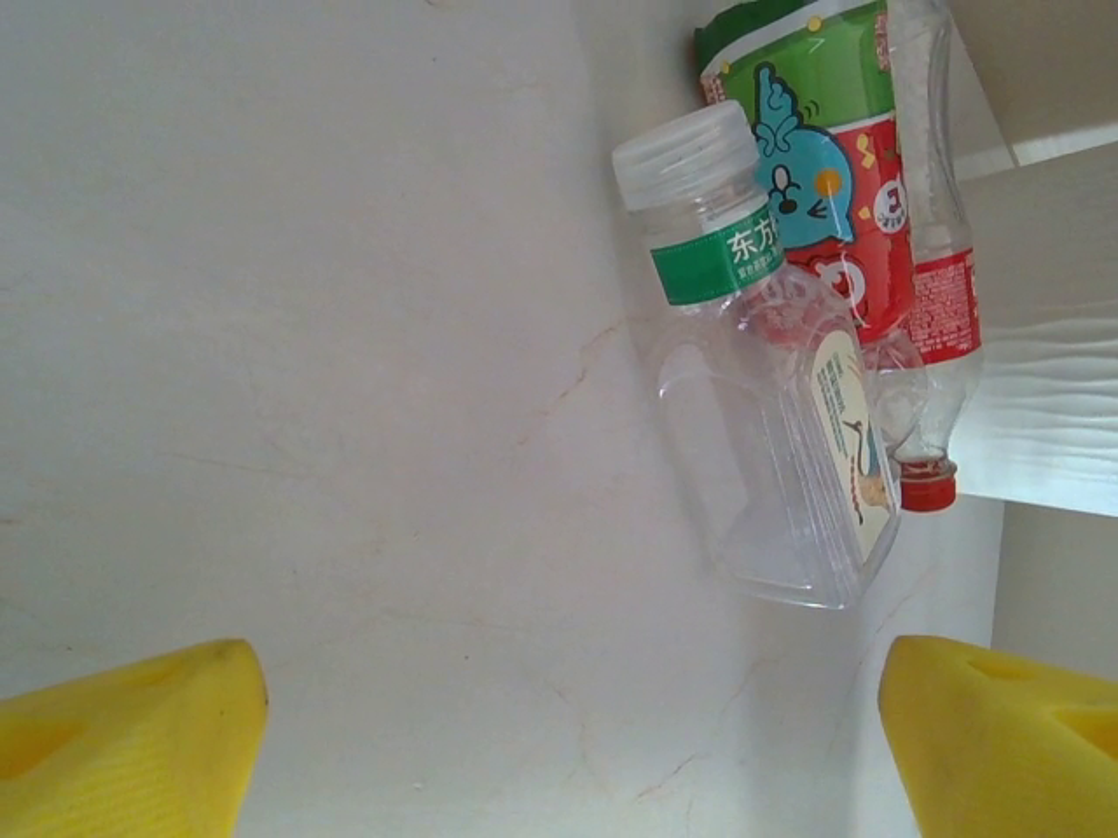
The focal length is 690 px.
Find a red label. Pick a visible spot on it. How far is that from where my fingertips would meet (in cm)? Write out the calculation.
Where the fingertips would meet: at (571, 673), depth ~ 9.4 cm
Red label: at (945, 332), depth ~ 29.8 cm
Ahead = object depth - fingertip depth = 29.8 - 9.4 = 20.4 cm
Right of the fingertips ~ 16.7 cm
Down from the fingertips ~ -7.2 cm
Straight-line distance = sqrt(ahead**2 + right**2 + down**2) = sqrt(20.4**2 + 16.7**2 + (-7.2)**2) = 27.3 cm
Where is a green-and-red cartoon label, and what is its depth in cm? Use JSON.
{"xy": [800, 61], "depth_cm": 21.3}
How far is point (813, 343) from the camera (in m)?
0.201
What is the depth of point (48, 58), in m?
0.117
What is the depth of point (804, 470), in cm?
20.9
